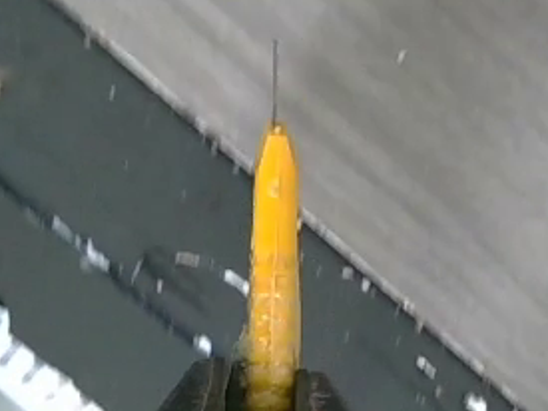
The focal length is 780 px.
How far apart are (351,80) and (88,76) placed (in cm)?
8.5

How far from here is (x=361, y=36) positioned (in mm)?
244

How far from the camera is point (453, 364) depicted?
263mm

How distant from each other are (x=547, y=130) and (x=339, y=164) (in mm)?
64

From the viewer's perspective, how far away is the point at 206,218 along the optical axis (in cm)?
26.4

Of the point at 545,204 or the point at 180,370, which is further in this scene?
the point at 180,370

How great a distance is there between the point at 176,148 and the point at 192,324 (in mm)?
62

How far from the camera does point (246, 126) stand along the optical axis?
255mm

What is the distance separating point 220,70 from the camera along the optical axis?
0.828 ft

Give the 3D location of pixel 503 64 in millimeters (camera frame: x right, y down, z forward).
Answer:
(69, -42, 239)

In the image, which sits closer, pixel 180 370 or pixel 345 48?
pixel 345 48

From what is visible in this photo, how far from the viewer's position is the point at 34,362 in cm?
28.6

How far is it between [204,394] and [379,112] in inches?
5.77

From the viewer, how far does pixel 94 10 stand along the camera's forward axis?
254mm

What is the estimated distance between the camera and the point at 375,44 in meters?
0.243

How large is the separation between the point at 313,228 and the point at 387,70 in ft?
0.181

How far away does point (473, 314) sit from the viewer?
10.15 inches

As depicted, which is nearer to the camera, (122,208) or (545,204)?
(545,204)

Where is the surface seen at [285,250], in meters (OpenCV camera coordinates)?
(0.002, 0.009, 0.150)

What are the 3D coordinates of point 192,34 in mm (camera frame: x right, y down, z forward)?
(-26, -53, 251)

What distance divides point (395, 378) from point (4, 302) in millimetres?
143
